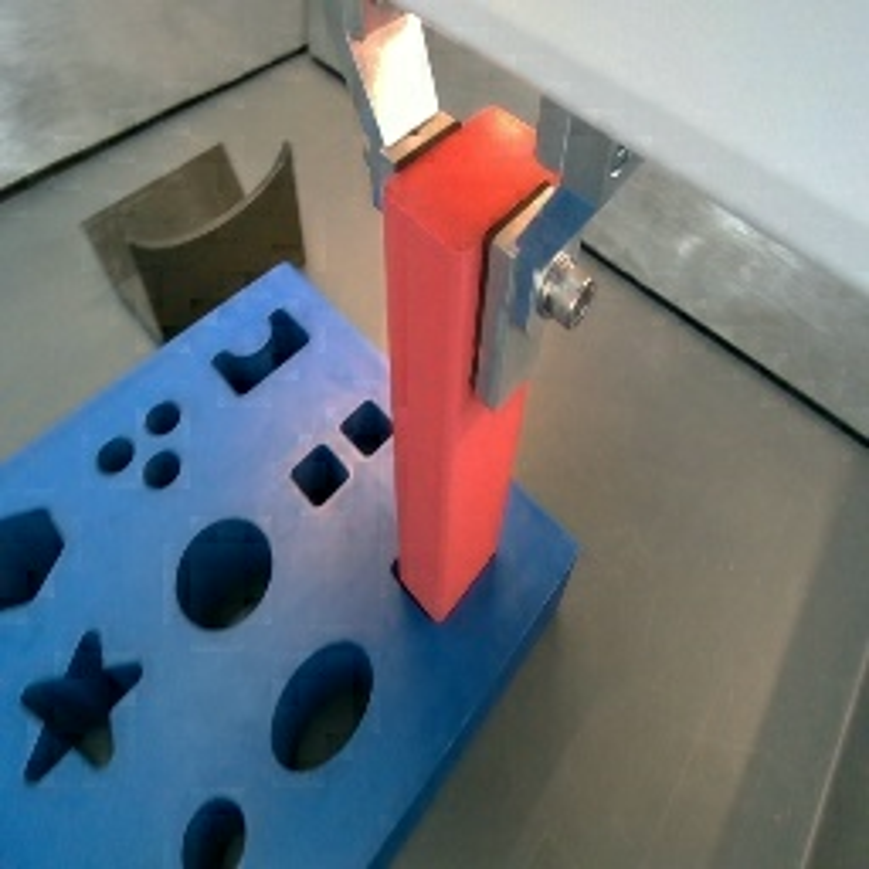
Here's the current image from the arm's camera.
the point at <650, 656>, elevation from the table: 0.0 centimetres
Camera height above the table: 26.7 centimetres
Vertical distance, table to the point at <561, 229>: 20.3 centimetres
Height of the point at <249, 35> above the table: 3.0 centimetres
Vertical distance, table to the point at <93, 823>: 5.0 centimetres
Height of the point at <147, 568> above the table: 5.0 centimetres
